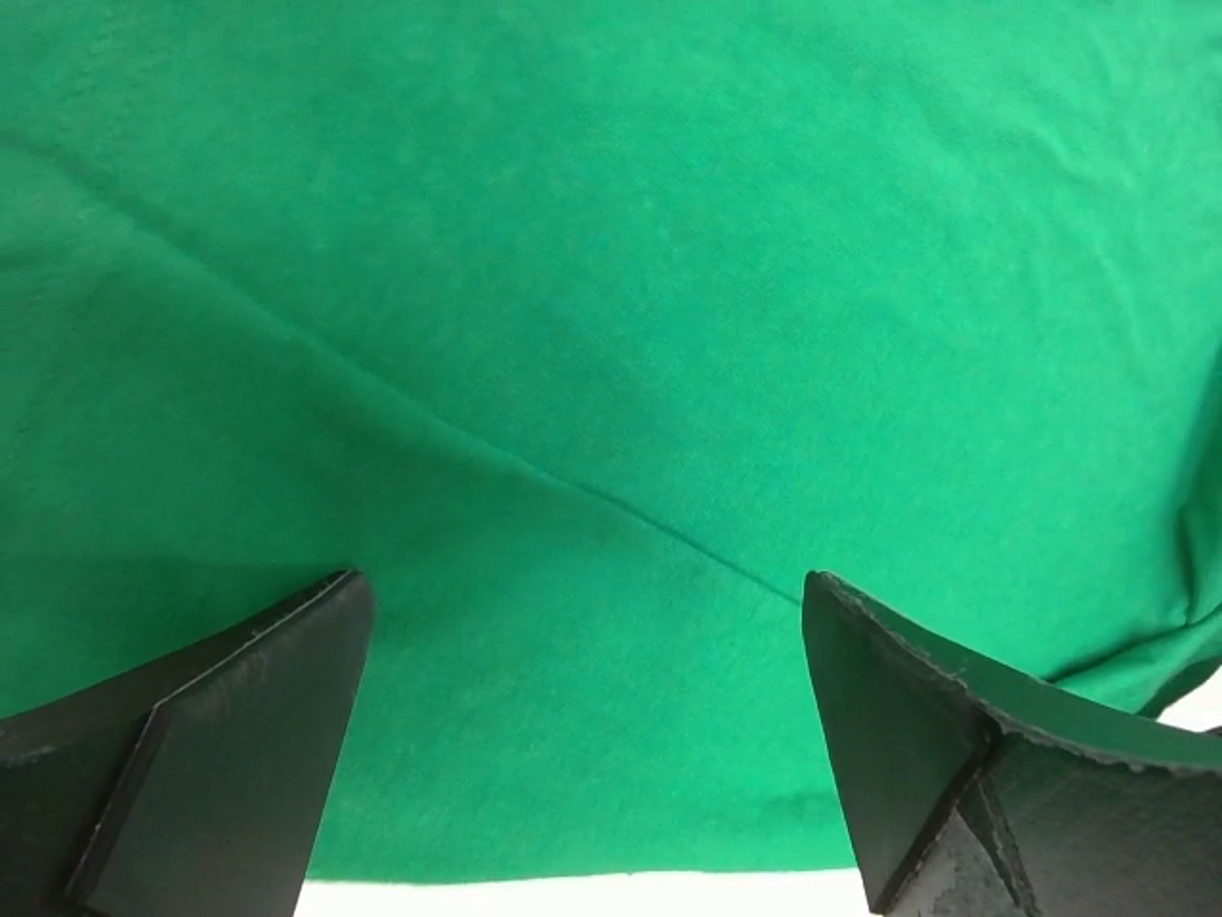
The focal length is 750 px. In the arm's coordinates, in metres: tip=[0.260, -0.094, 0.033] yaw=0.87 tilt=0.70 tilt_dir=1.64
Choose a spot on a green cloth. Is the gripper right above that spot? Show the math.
Green cloth: pixel (631, 287)
Spot straight below the gripper: (520, 530)
Error right in the image ≈ 0.030 m
Error up in the image ≈ 0.053 m
Image right, in the arm's axes = (cos(yaw), sin(yaw)) = (cos(0.87), sin(0.87)) = (0.645, 0.764)
Image up, in the arm's axes = (-sin(yaw), cos(yaw)) = (-0.764, 0.645)
Move = error right × image right + error up × image up = 0.030 × (0.645, 0.764) + 0.053 × (-0.764, 0.645) = (-0.021, 0.057) m
Target = tip + move = (0.260, -0.094) + (-0.021, 0.057) = (0.239, -0.037) m
Distance to move = √((-0.021)² + 0.057²) = 0.061 m
Lined up (within 0.02 m)? 0.061 ≥ 0.02, so no
